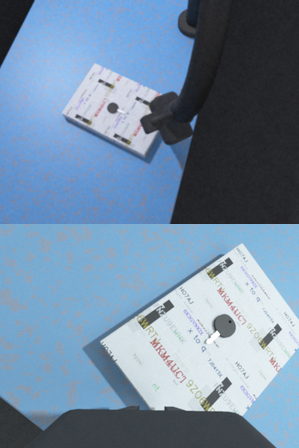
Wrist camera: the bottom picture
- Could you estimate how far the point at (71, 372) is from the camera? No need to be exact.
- about 17 cm
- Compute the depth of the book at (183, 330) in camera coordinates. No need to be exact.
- about 18 cm
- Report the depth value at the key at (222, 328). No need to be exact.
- about 19 cm
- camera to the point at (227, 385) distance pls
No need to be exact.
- about 19 cm
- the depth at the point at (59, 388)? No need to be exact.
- about 17 cm
